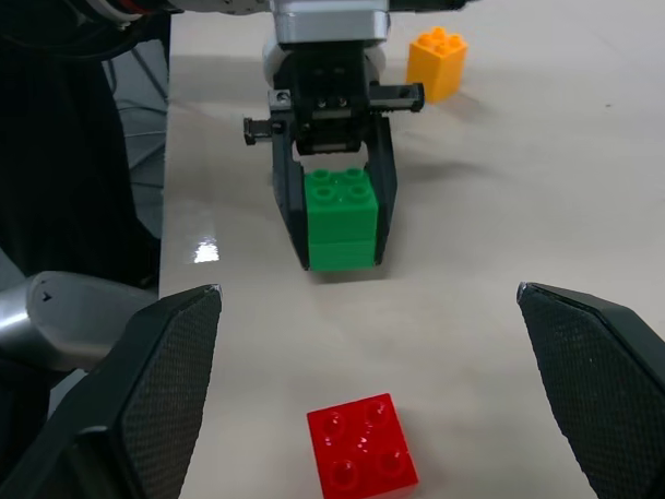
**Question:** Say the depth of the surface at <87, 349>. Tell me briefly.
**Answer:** Around 35.7cm.

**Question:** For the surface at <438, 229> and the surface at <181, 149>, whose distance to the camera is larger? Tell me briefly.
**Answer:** Farther: the surface at <181, 149>

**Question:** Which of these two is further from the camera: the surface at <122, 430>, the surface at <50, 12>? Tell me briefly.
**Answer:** The surface at <50, 12>.

